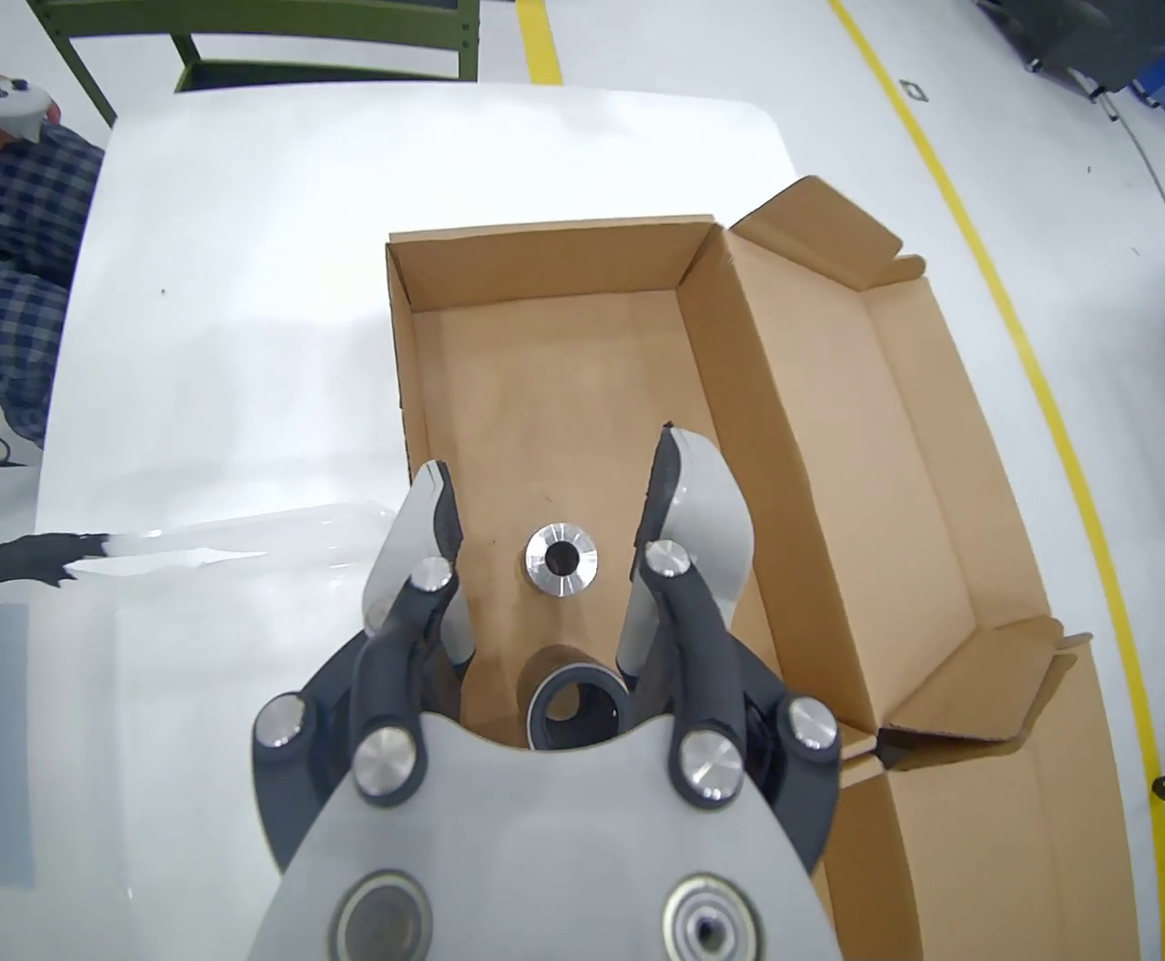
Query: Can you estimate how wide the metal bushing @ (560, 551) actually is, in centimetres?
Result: 4.4
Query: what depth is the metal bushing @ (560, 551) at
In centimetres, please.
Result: 26.8
